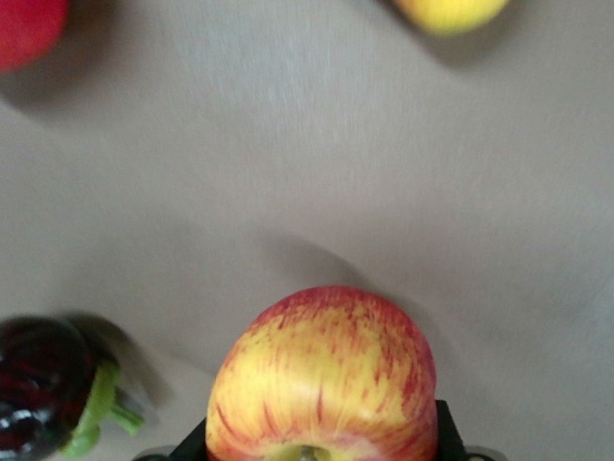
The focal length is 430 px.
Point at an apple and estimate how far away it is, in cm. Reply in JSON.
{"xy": [324, 431], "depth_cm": 10.2}
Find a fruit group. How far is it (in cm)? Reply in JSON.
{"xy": [441, 17], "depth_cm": 12.7}
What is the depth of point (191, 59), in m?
0.164
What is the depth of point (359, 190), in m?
0.168
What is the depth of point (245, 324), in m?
0.187
